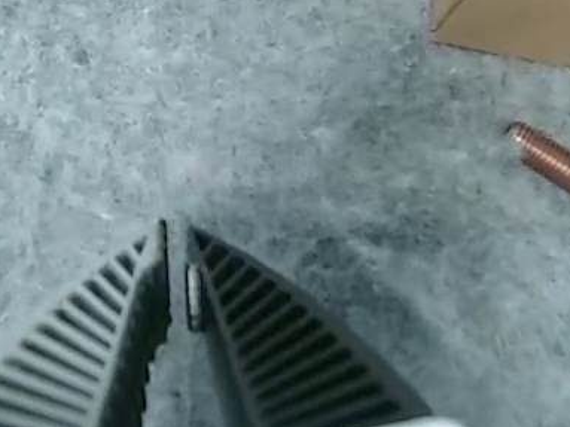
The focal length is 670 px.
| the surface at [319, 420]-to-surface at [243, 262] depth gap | 3 centimetres |
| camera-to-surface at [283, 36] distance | 18 centimetres |
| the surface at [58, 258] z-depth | 15 centimetres |
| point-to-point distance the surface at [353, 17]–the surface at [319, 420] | 13 centimetres |
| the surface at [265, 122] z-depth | 17 centimetres |
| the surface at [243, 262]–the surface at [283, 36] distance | 8 centimetres |
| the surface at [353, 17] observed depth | 18 centimetres |
